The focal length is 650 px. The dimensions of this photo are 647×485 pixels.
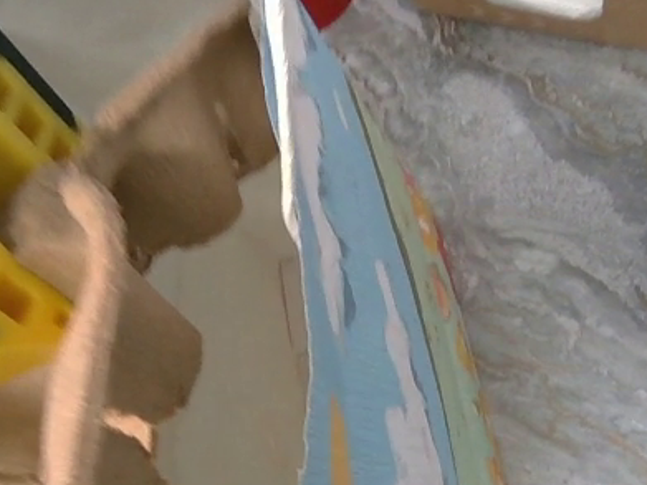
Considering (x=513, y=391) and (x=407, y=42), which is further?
(x=407, y=42)

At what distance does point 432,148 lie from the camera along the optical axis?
444mm

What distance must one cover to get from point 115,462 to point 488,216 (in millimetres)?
331

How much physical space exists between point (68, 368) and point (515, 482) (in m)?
0.296

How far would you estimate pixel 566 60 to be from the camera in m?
0.430

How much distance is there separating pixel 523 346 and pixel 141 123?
28.0 centimetres

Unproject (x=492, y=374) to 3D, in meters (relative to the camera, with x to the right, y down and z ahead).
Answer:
(0.096, 0.075, 0.366)

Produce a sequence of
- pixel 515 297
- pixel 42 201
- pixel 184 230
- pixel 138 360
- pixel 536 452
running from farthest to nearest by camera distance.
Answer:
pixel 515 297, pixel 536 452, pixel 184 230, pixel 42 201, pixel 138 360

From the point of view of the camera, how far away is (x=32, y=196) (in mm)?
151

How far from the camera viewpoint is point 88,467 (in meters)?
0.093

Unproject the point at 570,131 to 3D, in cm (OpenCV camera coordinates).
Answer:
(15.0, -6.7, 40.8)

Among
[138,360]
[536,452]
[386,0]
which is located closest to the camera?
[138,360]

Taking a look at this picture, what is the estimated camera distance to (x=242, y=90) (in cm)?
18.4

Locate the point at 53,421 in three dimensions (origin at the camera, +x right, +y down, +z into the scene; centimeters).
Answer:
(-4.2, 2.8, 9.7)

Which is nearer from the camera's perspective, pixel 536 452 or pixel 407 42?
pixel 536 452

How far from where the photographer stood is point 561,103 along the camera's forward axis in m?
0.419

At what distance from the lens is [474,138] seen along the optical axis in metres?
0.434

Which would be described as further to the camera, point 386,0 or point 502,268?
point 386,0

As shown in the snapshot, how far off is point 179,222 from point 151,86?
0.124ft

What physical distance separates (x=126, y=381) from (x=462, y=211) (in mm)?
322

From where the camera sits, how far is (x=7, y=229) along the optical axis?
148mm

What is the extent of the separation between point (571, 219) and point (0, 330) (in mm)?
331

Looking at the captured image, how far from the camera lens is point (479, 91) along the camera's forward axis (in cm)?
44.7
